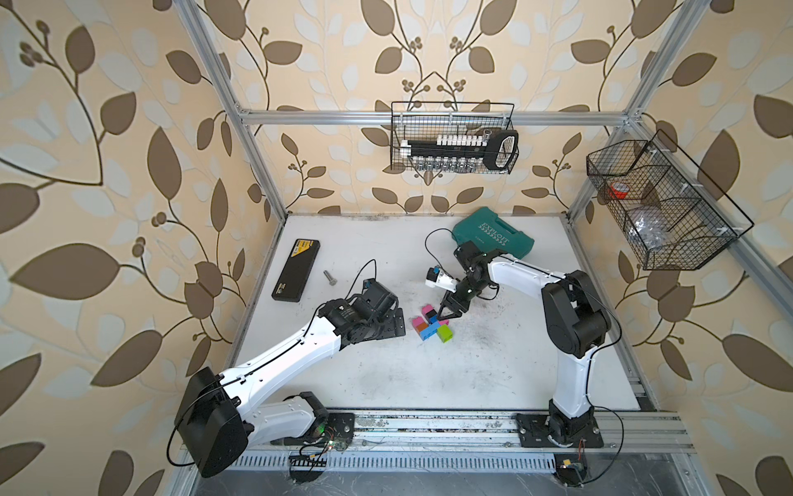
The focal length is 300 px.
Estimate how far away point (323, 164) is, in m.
1.079
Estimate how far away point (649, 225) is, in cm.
73.8
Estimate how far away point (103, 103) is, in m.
0.545
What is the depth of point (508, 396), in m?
0.816
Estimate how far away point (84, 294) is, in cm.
53.0
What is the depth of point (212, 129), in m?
0.853
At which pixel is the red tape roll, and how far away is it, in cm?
(619, 189), 81.6 cm
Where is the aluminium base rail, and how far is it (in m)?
(374, 428), 0.769 m
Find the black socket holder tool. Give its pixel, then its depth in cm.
(497, 150), 85.3 cm
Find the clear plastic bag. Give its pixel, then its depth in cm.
(646, 223), 73.1 cm
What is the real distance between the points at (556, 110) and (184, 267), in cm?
111.9
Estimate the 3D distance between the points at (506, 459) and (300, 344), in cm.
57.7
